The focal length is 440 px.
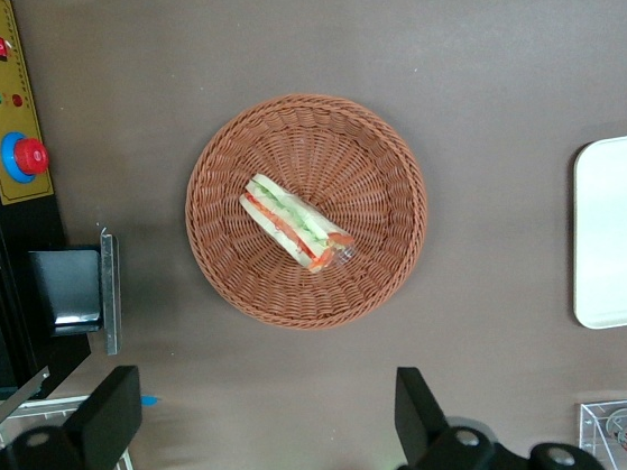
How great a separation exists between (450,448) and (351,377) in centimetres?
57.2

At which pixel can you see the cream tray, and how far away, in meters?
[619, 230], 0.589 meters

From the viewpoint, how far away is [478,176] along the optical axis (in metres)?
0.573

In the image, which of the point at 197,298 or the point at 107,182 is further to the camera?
the point at 197,298

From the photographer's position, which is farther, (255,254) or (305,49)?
(255,254)

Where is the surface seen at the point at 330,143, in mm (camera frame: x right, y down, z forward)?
(21, -115, 546)

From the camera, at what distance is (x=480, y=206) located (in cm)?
58.4

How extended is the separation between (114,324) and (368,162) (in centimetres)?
37.3

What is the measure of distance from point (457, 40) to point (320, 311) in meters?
0.379

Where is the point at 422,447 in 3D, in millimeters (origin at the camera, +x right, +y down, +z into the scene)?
(29, 57, 117)

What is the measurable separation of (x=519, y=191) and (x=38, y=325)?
625mm

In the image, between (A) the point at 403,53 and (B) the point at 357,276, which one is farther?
(B) the point at 357,276

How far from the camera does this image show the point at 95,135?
55.6 cm

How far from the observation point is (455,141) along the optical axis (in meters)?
0.562

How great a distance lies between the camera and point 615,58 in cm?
53.7

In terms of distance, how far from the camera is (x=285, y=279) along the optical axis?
0.594 m

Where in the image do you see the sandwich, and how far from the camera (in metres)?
(294,222), 0.493 metres

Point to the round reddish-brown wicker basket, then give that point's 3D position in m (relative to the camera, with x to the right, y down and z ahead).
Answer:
(369, 150), at (0.070, -0.105, 0.546)

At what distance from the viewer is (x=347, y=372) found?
0.647 metres

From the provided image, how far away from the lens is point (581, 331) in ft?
2.070
